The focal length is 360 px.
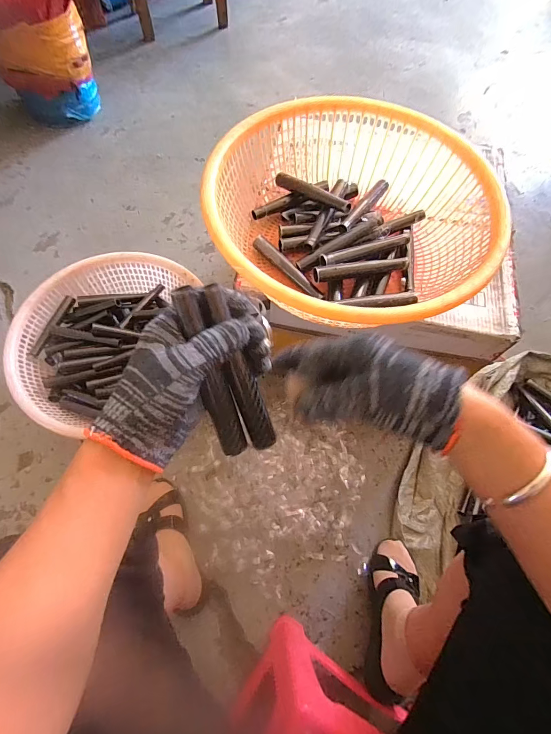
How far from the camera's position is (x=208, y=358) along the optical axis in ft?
0.815

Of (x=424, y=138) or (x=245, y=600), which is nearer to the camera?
(x=424, y=138)

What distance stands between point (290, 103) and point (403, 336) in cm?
40.0

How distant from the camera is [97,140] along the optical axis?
1.080m

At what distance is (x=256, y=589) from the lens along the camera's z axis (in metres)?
0.644

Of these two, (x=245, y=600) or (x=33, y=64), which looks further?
(x=33, y=64)

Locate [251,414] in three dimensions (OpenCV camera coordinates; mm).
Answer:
(-21, 41, 308)

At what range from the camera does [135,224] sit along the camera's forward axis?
970 millimetres

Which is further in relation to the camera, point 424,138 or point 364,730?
point 424,138

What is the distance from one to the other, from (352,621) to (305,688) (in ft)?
0.801

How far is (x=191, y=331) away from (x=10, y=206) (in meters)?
1.061

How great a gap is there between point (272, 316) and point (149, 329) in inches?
14.36

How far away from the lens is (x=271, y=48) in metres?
1.299

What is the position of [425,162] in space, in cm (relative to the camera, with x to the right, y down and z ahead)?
(24.1, -32.9, 57.2)

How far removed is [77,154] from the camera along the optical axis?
3.466 feet

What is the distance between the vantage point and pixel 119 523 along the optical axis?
234 millimetres

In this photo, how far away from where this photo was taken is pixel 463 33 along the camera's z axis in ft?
4.597

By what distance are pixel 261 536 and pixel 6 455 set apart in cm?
54.3

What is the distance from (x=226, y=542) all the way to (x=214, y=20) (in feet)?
5.725

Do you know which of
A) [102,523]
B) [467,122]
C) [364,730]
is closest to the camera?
[102,523]

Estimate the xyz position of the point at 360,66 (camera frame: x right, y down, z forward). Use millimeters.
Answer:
(305, -1083, 1281)

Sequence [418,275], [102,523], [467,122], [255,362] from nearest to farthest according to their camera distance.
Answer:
[102,523]
[255,362]
[418,275]
[467,122]

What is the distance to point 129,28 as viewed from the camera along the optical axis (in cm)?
127.1
